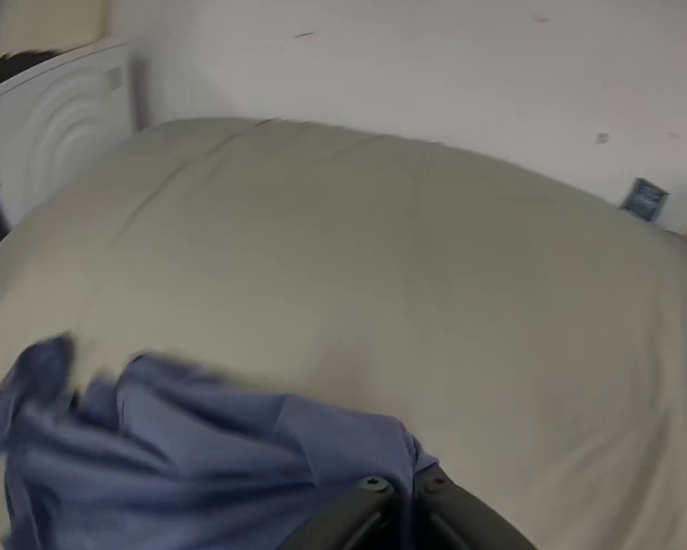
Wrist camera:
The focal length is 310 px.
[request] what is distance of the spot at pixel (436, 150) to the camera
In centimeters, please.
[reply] 89.3 cm
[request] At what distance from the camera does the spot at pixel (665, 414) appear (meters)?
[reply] 0.226 m
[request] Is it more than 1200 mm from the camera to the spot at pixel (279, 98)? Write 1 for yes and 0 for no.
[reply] 0
